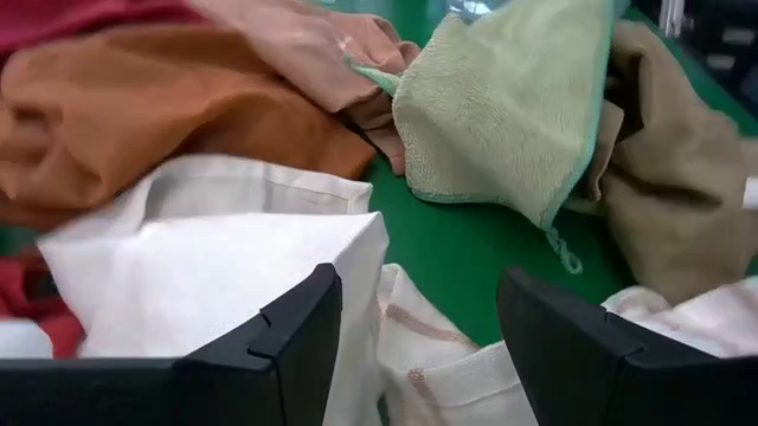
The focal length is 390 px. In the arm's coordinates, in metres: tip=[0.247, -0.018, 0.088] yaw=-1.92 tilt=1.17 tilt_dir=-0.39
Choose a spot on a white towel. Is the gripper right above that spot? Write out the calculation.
White towel: at (213, 272)
Where the gripper would land: (388, 394)
Offset right in the image ≈ -0.074 m
Offset up in the image ≈ 0.028 m
Image right, in the arm's axes = (cos(yaw), sin(yaw)) = (cos(-1.92), sin(-1.92)) = (-0.342, -0.940)
Image up, in the arm's axes = (-sin(yaw), cos(yaw)) = (0.940, -0.342)
Move = offset right · image right + offset up · image up = -0.074 · (-0.342, -0.940) + 0.028 · (0.940, -0.342) = (0.052, 0.060) m
New position = tip + move = (0.247, -0.018) + (0.052, 0.060) = (0.299, 0.042) m
Length of the move = √(0.052² + 0.060²) = 0.079 m
Lined up (within 0.02 m)? 0.079 ≥ 0.02, so no
